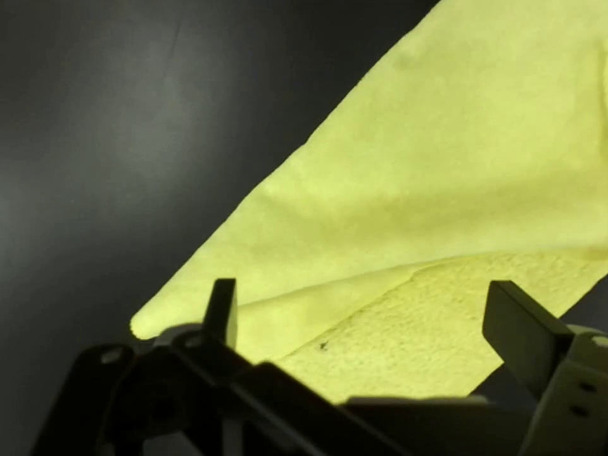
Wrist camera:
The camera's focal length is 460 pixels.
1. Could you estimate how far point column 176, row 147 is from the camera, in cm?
Approx. 30.0 centimetres.
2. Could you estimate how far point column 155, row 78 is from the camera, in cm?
Approx. 29.7 centimetres.
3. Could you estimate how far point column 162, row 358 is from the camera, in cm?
Approx. 11.3 centimetres.
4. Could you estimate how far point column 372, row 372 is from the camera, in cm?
Approx. 28.2 centimetres.
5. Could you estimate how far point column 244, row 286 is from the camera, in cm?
Approx. 28.6 centimetres.
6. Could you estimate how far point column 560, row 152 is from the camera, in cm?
Approx. 22.4 centimetres.
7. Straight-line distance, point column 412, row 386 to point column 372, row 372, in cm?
Approx. 2.4 centimetres.
